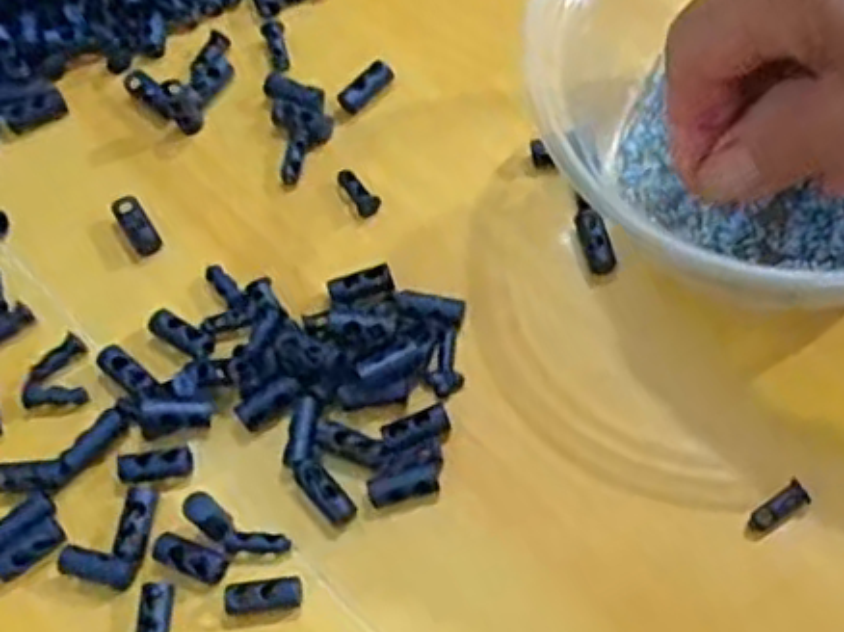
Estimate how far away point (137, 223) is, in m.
0.319
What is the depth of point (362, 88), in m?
0.335
